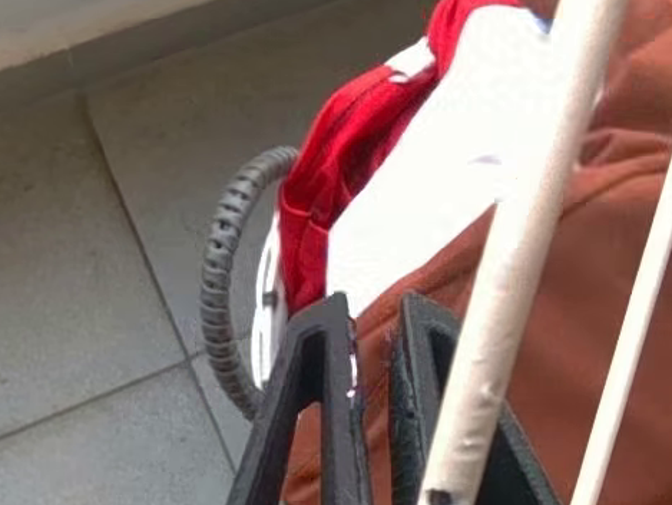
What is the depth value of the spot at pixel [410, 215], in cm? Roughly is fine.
Approximately 36 cm
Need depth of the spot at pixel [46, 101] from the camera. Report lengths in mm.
Approximately 753 mm
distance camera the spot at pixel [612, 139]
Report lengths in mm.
Approximately 345 mm
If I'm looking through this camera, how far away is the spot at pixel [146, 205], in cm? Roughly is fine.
Approximately 76 cm
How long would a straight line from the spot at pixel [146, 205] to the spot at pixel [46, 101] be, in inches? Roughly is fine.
Approximately 4 in
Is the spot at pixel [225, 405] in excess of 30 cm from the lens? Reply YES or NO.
YES
